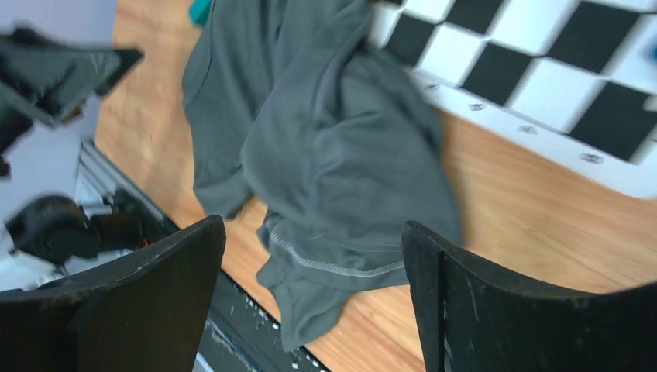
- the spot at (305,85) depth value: 266 mm.
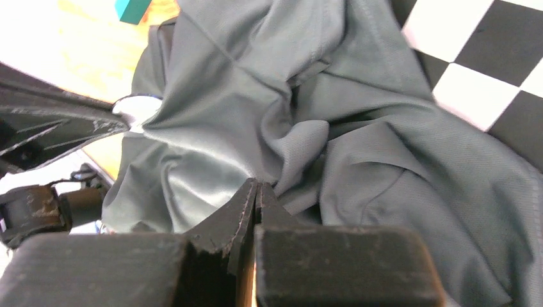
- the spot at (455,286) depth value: 158 mm.
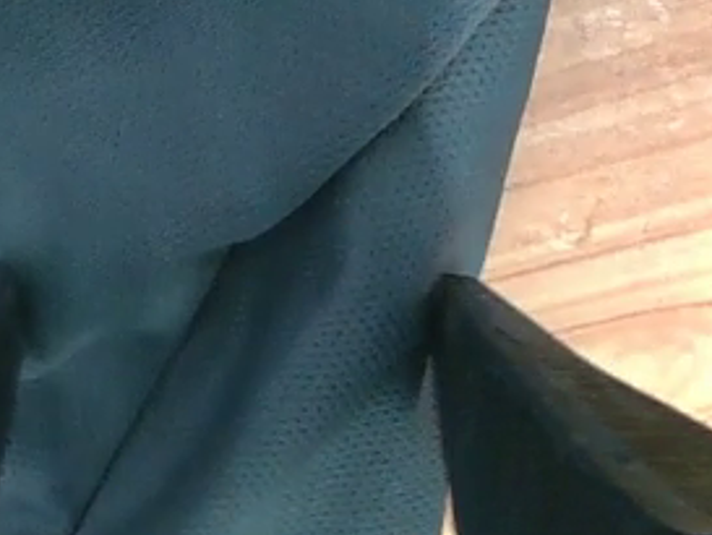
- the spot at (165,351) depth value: 145 mm.
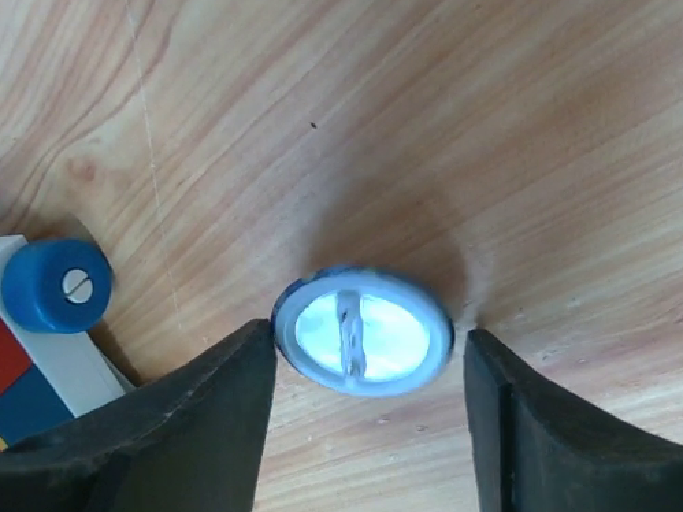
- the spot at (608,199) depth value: 114 mm.
